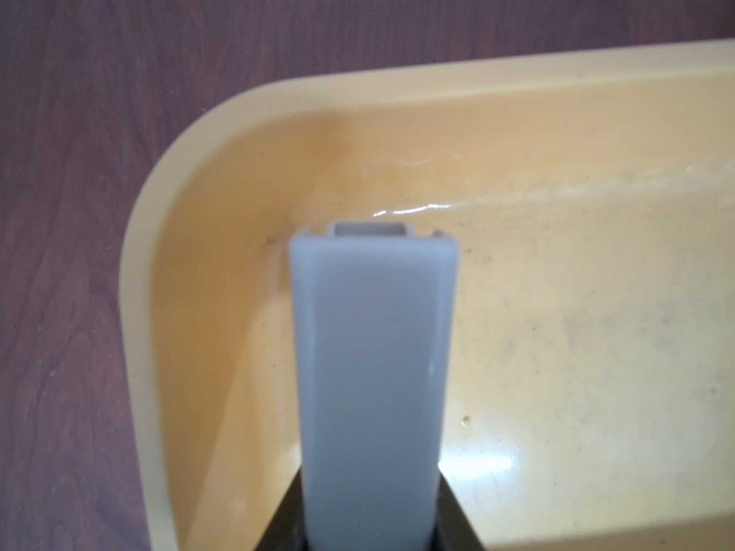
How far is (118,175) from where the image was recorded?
0.15m

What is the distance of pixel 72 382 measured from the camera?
0.512 feet

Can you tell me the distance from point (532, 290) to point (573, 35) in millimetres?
115

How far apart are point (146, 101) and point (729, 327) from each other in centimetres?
30.7

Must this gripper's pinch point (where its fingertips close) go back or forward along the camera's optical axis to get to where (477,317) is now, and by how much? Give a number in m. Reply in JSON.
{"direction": "forward", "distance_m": 0.056}

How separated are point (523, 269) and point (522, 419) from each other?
2.85 inches

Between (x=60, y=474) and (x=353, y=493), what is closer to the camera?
(x=353, y=493)

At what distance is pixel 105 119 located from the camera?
5.79 inches

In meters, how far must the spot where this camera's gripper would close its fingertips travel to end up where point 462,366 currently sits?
0.07

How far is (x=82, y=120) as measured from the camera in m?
0.15

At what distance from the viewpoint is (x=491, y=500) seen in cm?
16.0

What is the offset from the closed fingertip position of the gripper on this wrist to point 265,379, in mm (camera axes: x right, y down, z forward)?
(-51, -4, 56)

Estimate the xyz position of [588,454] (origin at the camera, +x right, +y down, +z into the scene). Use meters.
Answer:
(0.117, 0.088, 0.159)

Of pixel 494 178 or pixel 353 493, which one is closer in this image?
pixel 353 493

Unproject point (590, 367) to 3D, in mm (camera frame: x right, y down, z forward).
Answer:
(114, 44, 155)

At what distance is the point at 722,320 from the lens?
0.15 metres

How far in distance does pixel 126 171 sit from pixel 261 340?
99 millimetres

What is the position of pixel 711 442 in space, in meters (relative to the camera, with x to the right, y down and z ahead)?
(0.184, 0.083, 0.160)

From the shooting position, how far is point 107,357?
15.5cm

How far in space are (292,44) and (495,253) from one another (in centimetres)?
13.3

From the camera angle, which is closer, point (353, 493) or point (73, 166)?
point (353, 493)

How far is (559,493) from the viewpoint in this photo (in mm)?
160

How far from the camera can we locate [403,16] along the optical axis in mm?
144

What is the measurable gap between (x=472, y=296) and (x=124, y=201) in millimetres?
174

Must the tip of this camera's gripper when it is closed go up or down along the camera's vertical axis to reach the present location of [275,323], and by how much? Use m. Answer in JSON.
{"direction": "up", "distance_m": 0.030}
